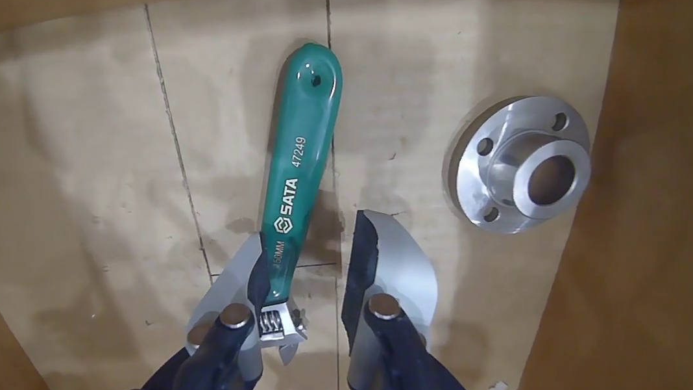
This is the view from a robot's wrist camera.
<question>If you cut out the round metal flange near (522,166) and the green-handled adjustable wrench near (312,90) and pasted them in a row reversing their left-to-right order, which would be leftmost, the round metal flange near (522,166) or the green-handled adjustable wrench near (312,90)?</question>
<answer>the round metal flange</answer>
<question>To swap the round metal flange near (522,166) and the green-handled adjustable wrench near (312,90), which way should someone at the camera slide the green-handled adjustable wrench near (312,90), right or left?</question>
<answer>right</answer>
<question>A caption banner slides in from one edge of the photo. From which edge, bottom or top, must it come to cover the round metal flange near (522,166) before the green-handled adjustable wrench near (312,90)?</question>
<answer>bottom</answer>
